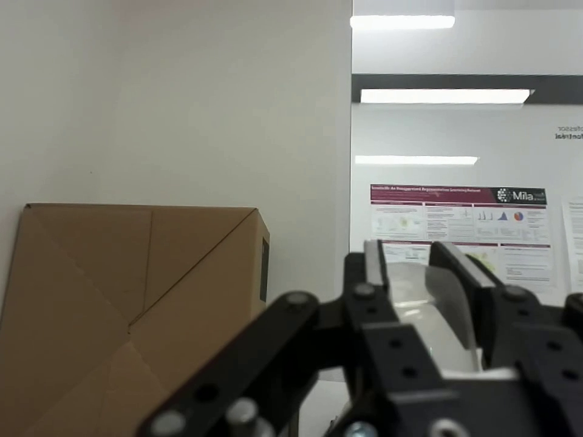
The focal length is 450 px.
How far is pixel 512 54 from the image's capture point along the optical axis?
6.433 ft

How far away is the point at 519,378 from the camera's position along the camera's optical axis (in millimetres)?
95

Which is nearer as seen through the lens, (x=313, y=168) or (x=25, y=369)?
(x=25, y=369)

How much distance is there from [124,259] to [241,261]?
0.931 feet

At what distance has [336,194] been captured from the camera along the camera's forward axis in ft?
4.767

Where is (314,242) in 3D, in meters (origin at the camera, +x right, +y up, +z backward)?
(0.076, -0.077, -1.433)

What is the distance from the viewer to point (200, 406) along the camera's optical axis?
8.8 centimetres

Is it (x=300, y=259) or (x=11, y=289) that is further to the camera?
(x=300, y=259)

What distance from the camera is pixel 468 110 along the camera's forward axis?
6.437 feet

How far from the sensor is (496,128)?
193.0cm

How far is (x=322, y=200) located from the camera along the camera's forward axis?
4.763 feet

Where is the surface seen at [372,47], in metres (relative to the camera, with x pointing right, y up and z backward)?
(0.376, 0.794, -2.038)

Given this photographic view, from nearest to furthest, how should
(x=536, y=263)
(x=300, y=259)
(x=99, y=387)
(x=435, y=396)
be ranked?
(x=435, y=396), (x=99, y=387), (x=300, y=259), (x=536, y=263)

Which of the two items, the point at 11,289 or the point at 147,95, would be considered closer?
the point at 11,289

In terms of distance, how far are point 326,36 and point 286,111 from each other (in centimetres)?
32.2

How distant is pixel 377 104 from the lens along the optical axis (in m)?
2.021

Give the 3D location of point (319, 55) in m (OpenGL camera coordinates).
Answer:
(0.098, 0.574, -1.564)

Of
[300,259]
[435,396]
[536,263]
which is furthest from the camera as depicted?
[536,263]

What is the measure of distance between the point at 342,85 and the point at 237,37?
1.373 feet

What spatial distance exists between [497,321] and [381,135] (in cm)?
194.1

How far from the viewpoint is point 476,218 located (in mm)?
1856

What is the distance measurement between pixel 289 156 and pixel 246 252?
0.497 metres

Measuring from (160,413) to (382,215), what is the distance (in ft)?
6.119
